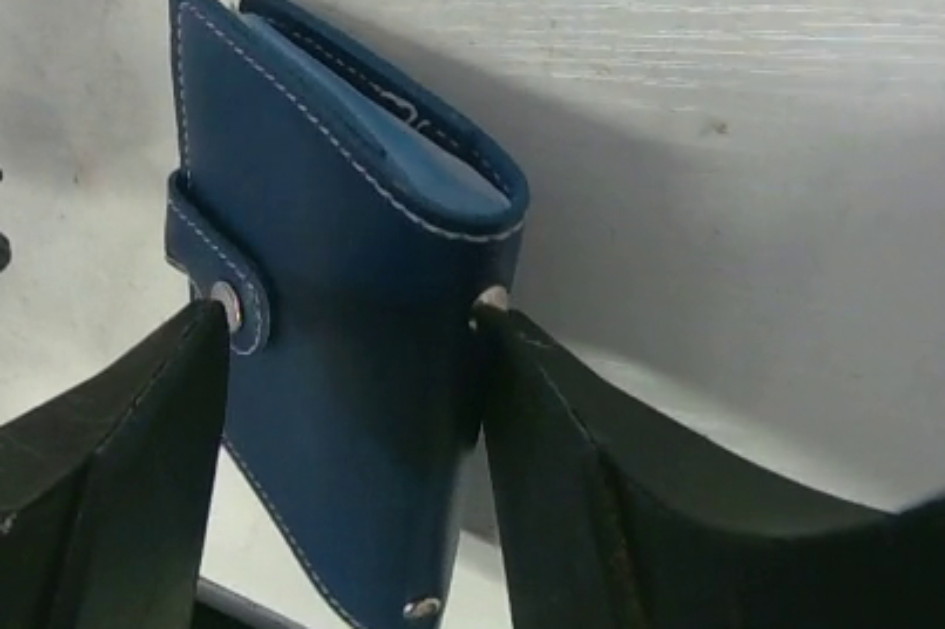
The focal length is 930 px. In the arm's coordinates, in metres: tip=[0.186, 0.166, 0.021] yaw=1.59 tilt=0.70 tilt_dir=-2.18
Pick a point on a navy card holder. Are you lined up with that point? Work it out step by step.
Navy card holder: at (341, 207)
Where the gripper would land if it went straight down: (352, 322)
Gap right in the image ≈ 0.000 m
Gap up in the image ≈ 0.022 m
Image right, in the arm's axes = (cos(yaw), sin(yaw)) = (cos(1.59), sin(1.59)) = (-0.019, 1.000)
Image up, in the arm's axes = (-sin(yaw), cos(yaw)) = (-1.000, -0.019)
Move = gap right × image right + gap up × image up = 0.000 × (-0.019, 1.000) + 0.022 × (-1.000, -0.019) = (-0.022, 0.000) m
Target = tip + move = (0.186, 0.166) + (-0.022, 0.000) = (0.164, 0.166) m
Length of the move = √((-0.022)² + 0.000²) = 0.022 m
Lined up (within 0.02 m)? 0.022 ≥ 0.02, so no
